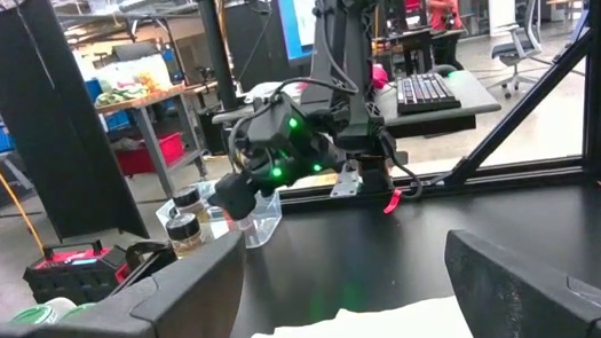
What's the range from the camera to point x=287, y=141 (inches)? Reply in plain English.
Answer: 18.6 in, roughly.
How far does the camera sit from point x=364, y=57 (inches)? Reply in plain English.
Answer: Roughly 23.3 in.
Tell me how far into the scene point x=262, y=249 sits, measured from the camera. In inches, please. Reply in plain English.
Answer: About 24.1 in from the camera.
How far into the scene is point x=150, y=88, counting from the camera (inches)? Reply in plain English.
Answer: About 119.7 in.
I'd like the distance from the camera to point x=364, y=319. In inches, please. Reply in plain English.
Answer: It's roughly 15.6 in from the lens.
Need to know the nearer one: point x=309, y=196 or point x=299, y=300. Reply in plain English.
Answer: The closer one is point x=299, y=300.
